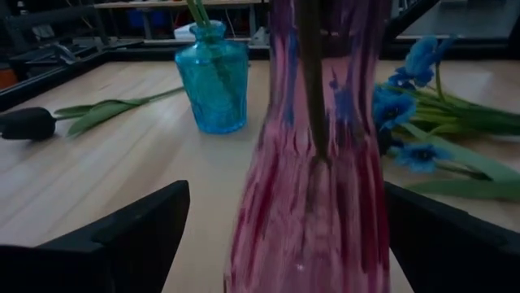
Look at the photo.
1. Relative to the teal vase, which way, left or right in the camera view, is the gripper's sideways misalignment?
right
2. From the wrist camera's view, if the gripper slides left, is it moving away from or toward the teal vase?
toward
